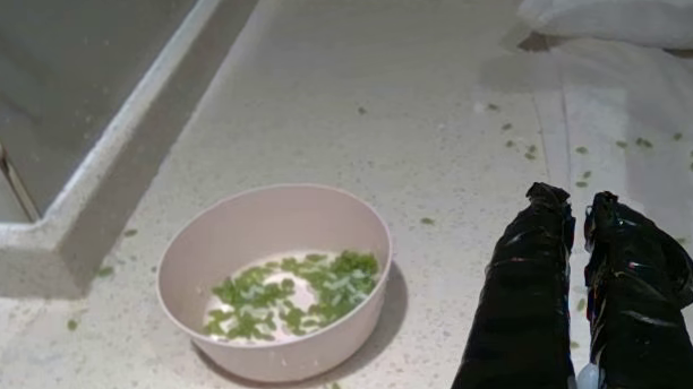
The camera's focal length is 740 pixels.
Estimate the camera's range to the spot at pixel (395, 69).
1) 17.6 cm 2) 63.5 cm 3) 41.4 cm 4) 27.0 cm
2
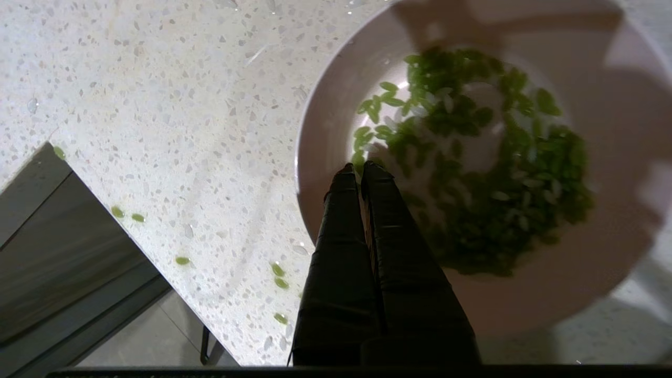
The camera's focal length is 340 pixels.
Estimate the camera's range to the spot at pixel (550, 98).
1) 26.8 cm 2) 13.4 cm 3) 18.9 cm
2
